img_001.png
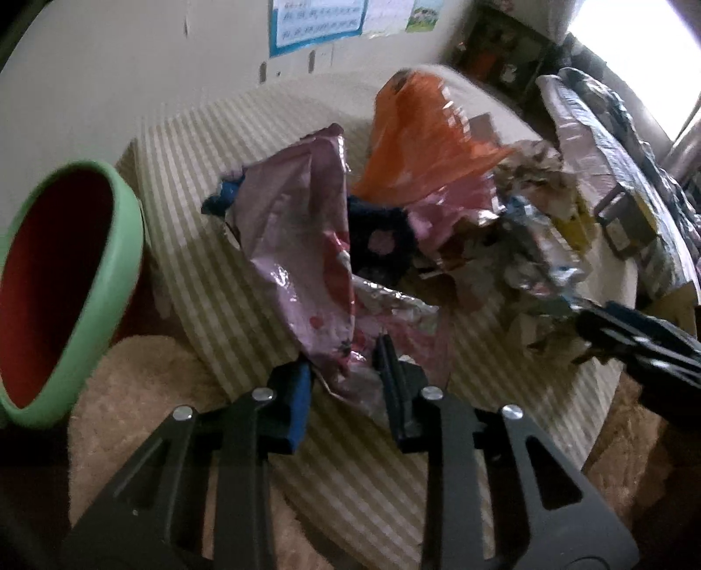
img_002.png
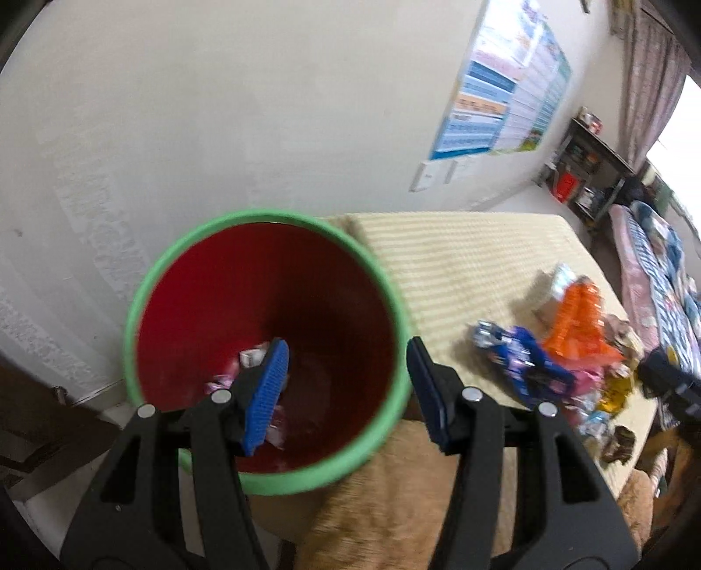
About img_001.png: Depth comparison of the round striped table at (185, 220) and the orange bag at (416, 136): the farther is the round striped table.
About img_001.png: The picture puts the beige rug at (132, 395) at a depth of 91 mm.
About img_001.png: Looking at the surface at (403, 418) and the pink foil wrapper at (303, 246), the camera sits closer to the surface at (403, 418).
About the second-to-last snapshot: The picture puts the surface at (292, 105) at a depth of 242 mm.
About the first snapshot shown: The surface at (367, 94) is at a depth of 274 mm.
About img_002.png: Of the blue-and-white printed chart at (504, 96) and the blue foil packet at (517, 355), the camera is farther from the blue-and-white printed chart.
